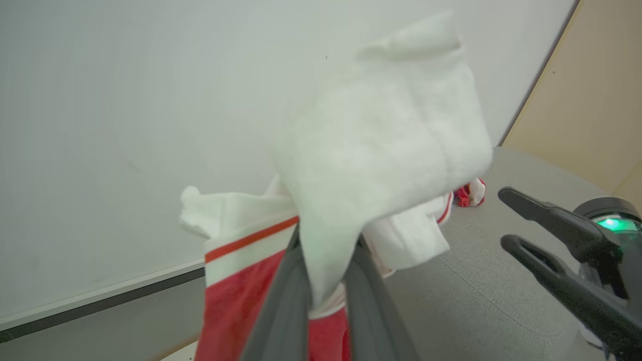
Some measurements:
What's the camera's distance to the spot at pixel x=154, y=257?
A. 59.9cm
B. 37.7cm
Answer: A
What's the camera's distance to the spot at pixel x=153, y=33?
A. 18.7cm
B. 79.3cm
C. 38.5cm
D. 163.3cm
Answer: C
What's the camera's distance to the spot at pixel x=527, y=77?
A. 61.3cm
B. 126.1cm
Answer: B
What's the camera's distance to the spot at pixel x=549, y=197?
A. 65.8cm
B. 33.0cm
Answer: A
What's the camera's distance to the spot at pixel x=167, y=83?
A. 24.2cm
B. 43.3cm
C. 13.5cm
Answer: B
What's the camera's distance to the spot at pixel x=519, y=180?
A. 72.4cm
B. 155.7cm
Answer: A
